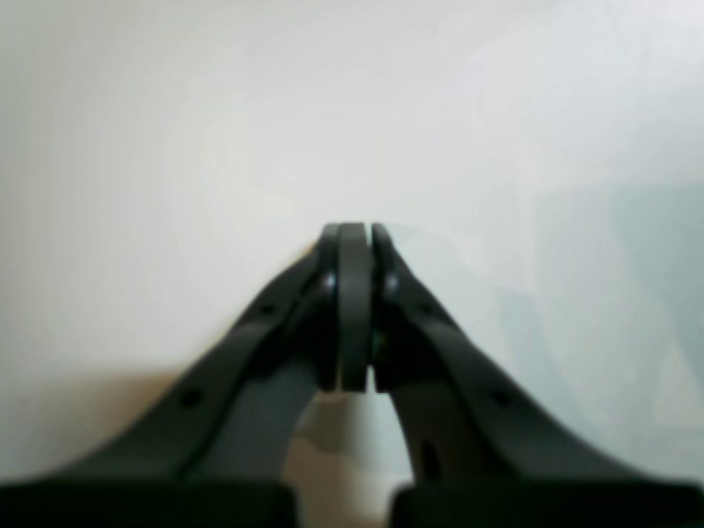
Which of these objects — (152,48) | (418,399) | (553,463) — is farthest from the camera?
(152,48)

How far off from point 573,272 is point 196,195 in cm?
12.7

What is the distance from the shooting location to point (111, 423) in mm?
152

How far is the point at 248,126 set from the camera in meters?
0.128

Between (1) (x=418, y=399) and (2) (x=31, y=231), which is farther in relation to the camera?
(2) (x=31, y=231)

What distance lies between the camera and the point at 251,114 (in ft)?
0.416

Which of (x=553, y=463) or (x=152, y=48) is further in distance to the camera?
(x=152, y=48)

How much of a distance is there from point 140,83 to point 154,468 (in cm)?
11.8

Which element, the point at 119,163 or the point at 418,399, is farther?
the point at 119,163

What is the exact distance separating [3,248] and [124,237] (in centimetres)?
4.7

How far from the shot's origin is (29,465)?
15.6 centimetres

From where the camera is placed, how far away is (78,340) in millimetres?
147

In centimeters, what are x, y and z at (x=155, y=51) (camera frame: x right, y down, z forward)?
(-6.1, -6.5, 12.3)

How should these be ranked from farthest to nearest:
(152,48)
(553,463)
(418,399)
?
(152,48)
(418,399)
(553,463)

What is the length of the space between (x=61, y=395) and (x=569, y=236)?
0.193 meters

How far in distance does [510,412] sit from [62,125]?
154 millimetres

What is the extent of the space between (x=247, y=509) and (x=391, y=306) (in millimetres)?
57

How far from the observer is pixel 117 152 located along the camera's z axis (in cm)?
13.1

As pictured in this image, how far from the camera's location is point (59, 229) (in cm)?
13.9

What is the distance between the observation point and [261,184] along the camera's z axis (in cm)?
13.1

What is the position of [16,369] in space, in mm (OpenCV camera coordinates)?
(-128, 40, 150)

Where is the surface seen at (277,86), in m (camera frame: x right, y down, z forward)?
(-0.023, -0.055, 0.125)

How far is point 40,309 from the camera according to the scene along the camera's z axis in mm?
146
